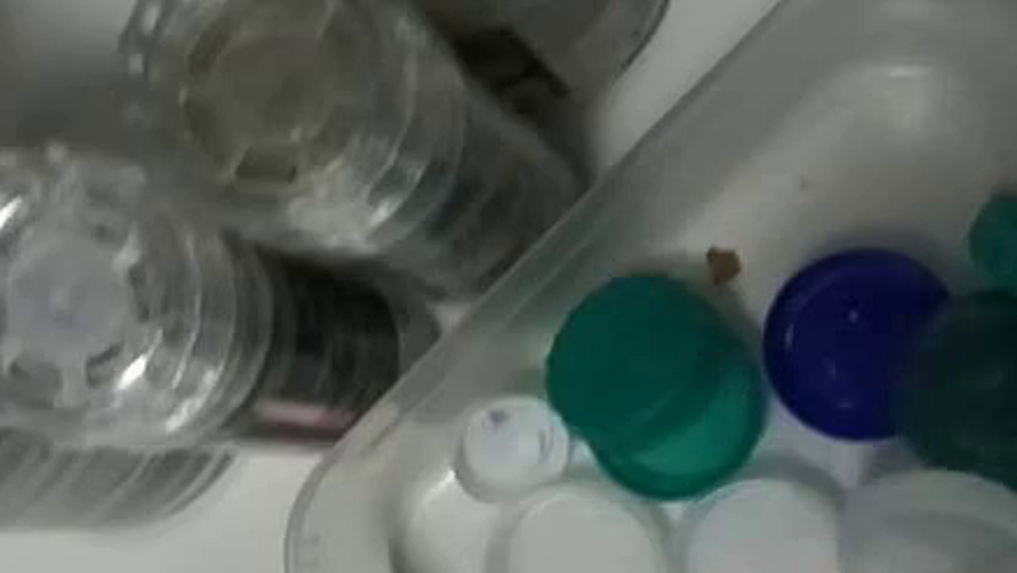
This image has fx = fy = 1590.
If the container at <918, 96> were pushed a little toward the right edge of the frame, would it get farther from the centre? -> Yes
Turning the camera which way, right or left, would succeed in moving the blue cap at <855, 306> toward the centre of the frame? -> Right
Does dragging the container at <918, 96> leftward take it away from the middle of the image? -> No
